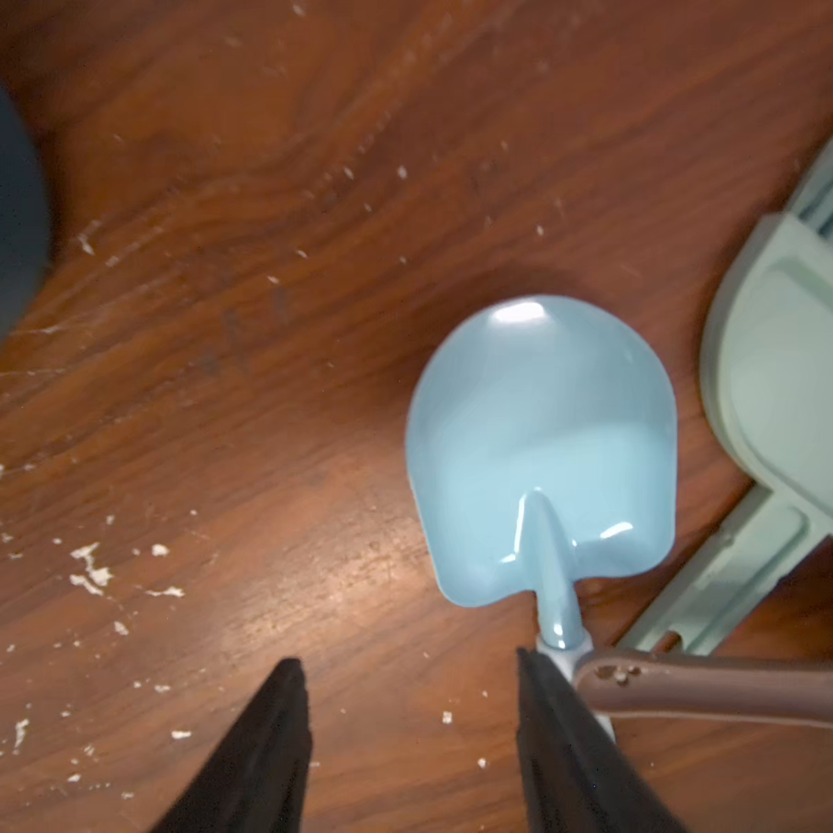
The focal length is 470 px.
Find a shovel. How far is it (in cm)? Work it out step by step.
Location: (540, 443)
Edge pixels: (453, 601), (631, 330)
Apparent span = √((631 − 453)² + (601 − 330)²) = 324 px
True span ≈ 9.3 cm
Depth = focal length × true span ÷ apparent span = 470 × 9.3 ÷ 324 = 13.5 cm
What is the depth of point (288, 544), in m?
0.158
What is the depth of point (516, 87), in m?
0.129
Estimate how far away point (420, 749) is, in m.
0.173
